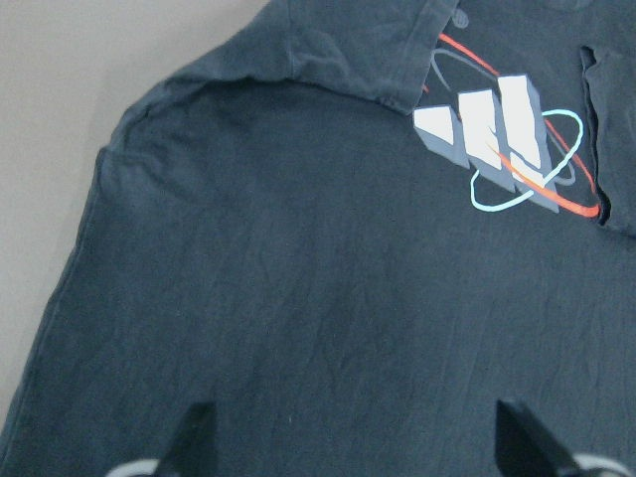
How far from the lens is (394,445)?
0.31 m

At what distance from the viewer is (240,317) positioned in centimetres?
28.2

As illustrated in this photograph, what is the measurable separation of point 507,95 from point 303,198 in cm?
22.9

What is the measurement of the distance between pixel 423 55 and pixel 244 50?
6.27 inches

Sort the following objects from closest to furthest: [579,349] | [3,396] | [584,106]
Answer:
[3,396], [579,349], [584,106]

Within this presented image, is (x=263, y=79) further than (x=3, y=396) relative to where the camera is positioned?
Yes

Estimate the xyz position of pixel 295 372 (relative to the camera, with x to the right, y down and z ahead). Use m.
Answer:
(-0.014, 0.082, 0.289)

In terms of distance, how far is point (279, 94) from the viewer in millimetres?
318

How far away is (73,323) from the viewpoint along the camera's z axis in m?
0.24

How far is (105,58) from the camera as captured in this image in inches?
11.22

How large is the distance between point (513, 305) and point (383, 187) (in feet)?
0.47

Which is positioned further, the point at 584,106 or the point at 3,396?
the point at 584,106

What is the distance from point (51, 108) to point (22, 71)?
0.03 m

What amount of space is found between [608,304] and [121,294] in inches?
15.77

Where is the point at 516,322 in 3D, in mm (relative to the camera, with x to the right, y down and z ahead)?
(157, 65, 368)

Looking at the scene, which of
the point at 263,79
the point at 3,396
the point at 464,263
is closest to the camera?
the point at 3,396

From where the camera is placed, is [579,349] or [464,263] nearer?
[464,263]

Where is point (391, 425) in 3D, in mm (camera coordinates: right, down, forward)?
(48, 123, 308)

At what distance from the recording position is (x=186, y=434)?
120mm

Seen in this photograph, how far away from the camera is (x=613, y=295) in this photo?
0.41 meters

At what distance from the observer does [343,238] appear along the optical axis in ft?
1.04

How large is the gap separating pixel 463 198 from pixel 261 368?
0.21 meters

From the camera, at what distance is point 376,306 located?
12.55 inches
